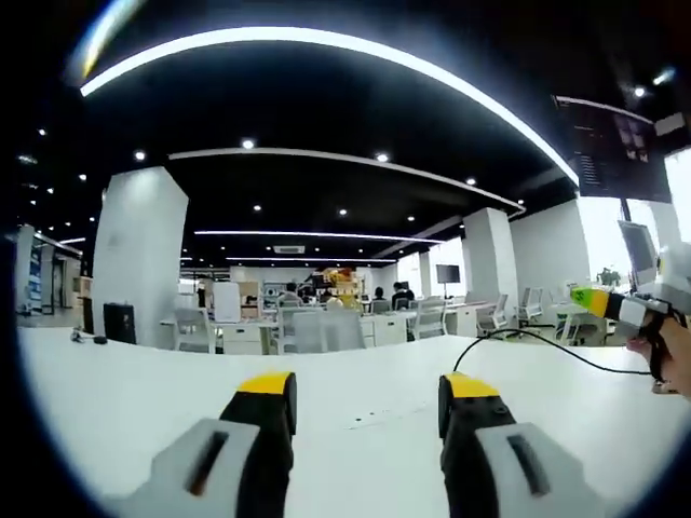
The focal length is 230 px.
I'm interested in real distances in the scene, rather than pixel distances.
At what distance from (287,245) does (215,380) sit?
193.23 inches

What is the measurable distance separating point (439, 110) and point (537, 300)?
3.760m

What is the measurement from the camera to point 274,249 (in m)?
5.121

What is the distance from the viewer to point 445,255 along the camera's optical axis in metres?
5.685

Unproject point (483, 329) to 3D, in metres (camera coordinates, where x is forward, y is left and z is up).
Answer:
(3.055, -1.834, -0.976)

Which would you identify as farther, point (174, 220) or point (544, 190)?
point (544, 190)

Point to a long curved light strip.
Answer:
(324, 43)

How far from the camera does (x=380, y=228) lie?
5.450 m

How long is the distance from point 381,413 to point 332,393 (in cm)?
16.1

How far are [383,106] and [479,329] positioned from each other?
330.8 cm

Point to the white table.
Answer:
(130, 399)

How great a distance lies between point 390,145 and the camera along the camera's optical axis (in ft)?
8.934

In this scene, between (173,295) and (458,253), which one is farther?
(458,253)

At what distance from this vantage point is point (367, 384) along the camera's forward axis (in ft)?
1.776

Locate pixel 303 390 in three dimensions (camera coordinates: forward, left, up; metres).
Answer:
(0.500, 0.151, -0.313)

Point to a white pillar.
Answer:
(135, 259)

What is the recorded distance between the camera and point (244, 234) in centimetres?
461.6

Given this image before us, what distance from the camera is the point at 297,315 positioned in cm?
138.8

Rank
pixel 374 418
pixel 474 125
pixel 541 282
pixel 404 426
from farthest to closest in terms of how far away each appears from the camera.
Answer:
1. pixel 541 282
2. pixel 474 125
3. pixel 374 418
4. pixel 404 426

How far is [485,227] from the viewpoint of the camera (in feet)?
12.598
